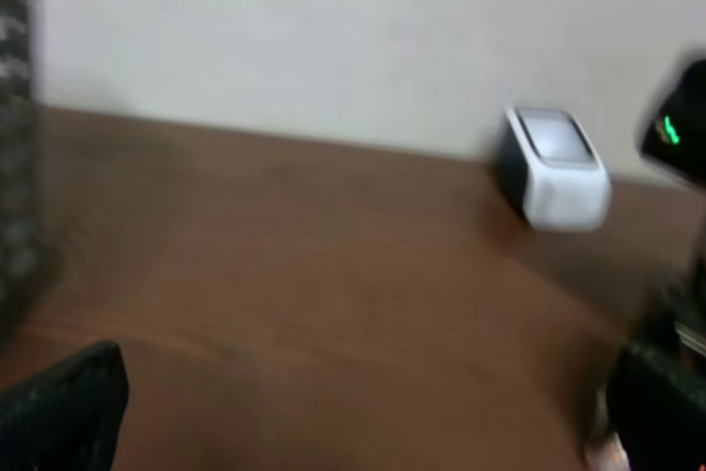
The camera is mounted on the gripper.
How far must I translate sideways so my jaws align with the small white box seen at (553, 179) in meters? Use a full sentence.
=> In the left-right direction, the small white box seen at (553, 179) is displaced from the claw by 0.184 m right.
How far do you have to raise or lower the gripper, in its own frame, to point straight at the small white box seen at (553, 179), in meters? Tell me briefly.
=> Move 0.137 m down.
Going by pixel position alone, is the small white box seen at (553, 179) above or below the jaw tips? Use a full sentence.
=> The small white box seen at (553, 179) appears above the jaw tips in the image.
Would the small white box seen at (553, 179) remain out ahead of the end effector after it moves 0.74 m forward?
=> no
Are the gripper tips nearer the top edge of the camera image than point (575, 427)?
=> Yes.
